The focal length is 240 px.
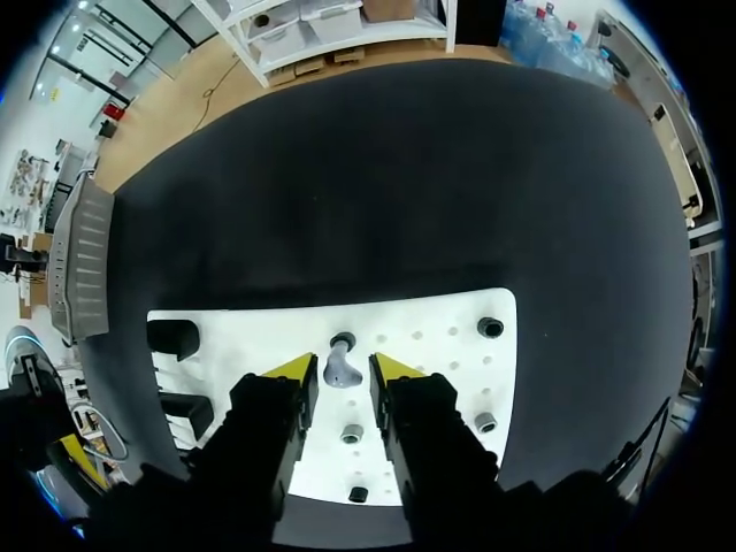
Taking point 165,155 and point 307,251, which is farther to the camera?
point 165,155

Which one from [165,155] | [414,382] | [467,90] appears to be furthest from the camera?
[165,155]

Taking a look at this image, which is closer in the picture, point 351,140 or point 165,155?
point 351,140

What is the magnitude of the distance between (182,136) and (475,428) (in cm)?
209.7

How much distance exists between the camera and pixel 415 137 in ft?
0.461

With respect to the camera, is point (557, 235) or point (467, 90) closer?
point (557, 235)

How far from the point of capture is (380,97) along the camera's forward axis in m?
0.149

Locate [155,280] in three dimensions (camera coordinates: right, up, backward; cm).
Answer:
(-19.3, -1.2, -18.1)

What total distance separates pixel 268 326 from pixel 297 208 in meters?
0.077

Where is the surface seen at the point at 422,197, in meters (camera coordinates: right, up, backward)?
(0.041, 0.042, -0.136)

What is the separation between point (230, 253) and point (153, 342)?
99 mm

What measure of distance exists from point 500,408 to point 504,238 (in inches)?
4.05

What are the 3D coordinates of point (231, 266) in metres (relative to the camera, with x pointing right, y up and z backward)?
(-0.088, 0.002, -0.160)

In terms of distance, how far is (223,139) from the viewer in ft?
0.584

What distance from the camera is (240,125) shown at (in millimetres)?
175

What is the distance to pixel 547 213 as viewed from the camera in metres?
0.117

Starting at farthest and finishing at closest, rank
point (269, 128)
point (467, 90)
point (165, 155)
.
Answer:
point (165, 155) → point (269, 128) → point (467, 90)

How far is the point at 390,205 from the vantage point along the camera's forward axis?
5.52 inches

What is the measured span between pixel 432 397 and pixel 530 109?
0.211 m

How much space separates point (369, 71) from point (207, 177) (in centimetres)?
16.7

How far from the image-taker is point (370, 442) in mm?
121

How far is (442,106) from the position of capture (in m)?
0.138

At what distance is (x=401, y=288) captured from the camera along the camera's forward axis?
0.134m
